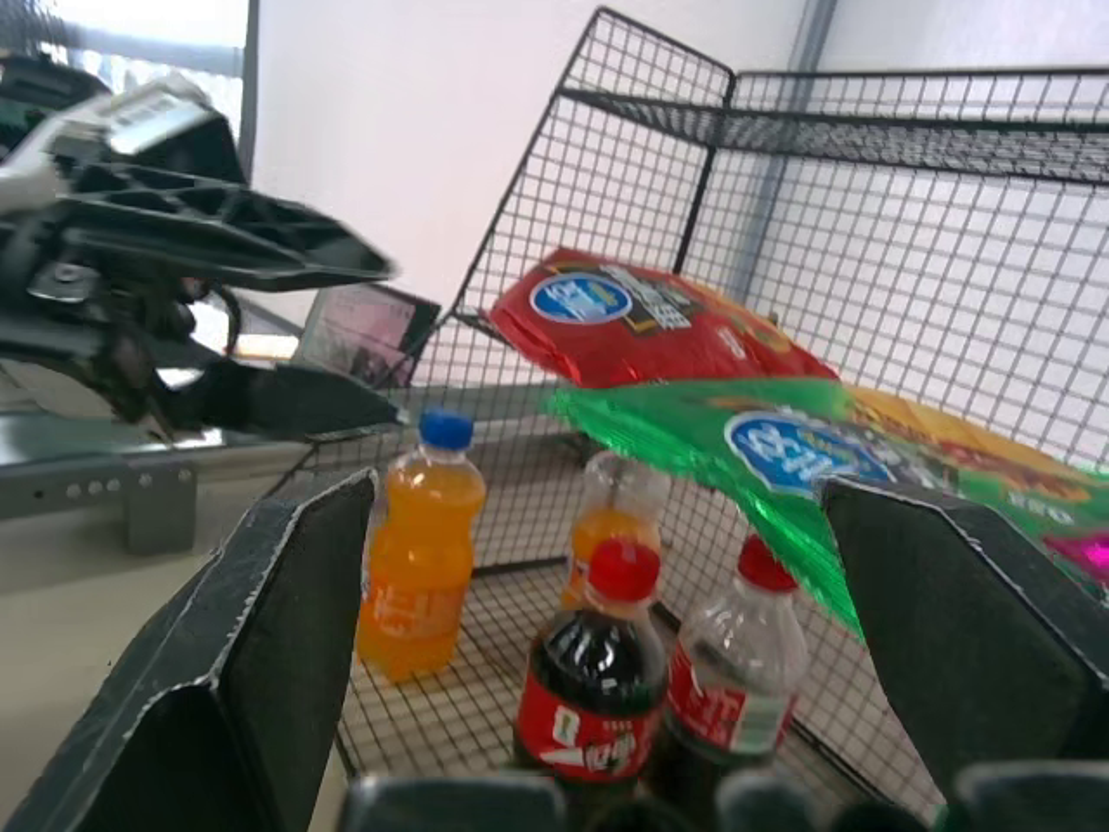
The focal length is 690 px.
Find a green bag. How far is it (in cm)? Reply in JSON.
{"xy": [759, 441], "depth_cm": 20.3}
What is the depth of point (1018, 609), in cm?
6.5
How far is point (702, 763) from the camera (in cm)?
32.6
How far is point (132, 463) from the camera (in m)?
0.429
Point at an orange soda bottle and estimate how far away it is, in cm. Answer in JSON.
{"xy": [421, 546], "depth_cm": 36.9}
